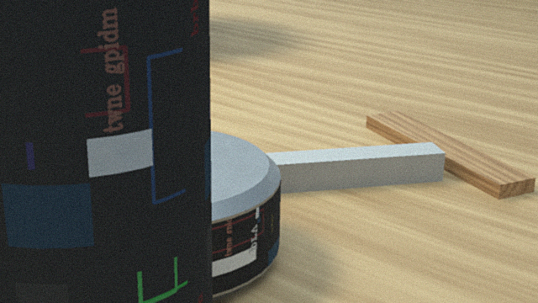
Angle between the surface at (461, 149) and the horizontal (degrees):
0
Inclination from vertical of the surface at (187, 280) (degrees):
0
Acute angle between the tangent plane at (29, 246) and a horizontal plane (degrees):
90
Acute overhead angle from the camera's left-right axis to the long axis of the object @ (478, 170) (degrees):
63
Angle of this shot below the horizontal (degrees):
21
